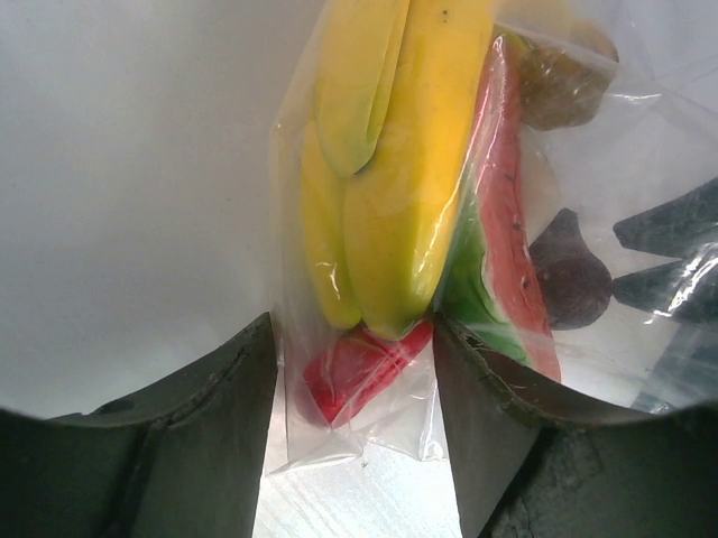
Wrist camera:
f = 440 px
[request] If you read the image row by row starting at the top edge, which of the yellow banana seen at column 402, row 201 or the watermelon slice seen at column 491, row 296 comes up first? Answer in JSON.
[reply] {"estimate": "the yellow banana"}
[request] Sorting the image centre and the watermelon slice seen at column 491, row 296 by x descending, which comes first, the object or the centre? Answer in JSON.
[reply] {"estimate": "the object"}
